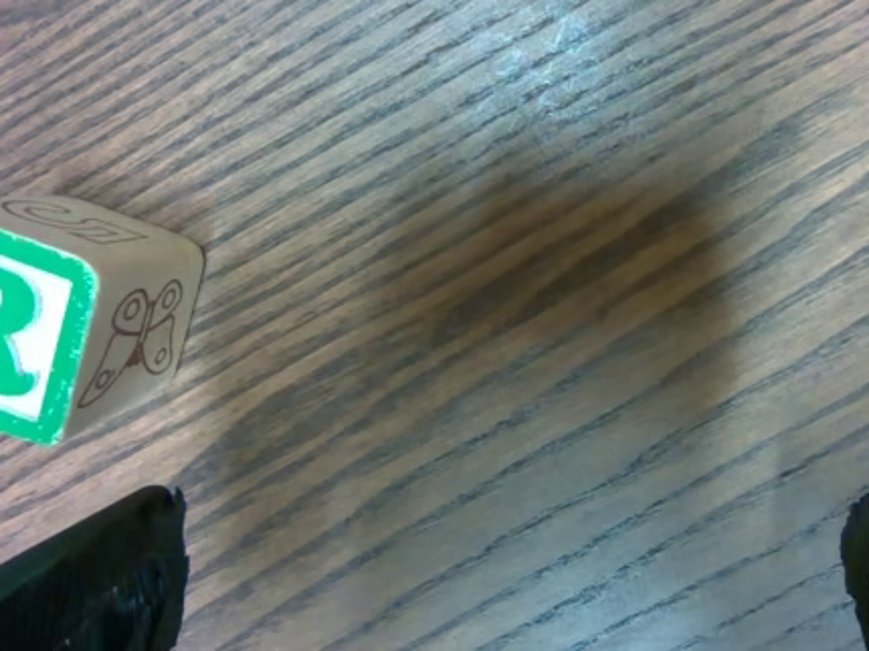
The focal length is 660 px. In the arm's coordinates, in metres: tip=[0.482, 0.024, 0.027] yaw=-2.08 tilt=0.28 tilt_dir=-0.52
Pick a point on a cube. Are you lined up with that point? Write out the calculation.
Cube: at (45, 286)
Where the gripper would land: (531, 443)
Error right in the image ≈ -0.069 m
Error up in the image ≈ 0.034 m
Image right, in the arm's axes = (cos(yaw), sin(yaw)) = (cos(-2.08), sin(-2.08)) = (-0.487, -0.873)
Image up, in the arm's axes = (-sin(yaw), cos(yaw)) = (0.873, -0.487)
Move = error right × image right + error up × image up = -0.069 × (-0.487, -0.873) + 0.034 × (0.873, -0.487) = (0.063, 0.044) m
Goal = tip + move = (0.482, 0.024) + (0.063, 0.044) = (0.545, 0.068) m
Length of the move = √(0.063² + 0.044²) = 0.077 m
Lined up (within 0.02 m)? 0.077 ≥ 0.02, so no
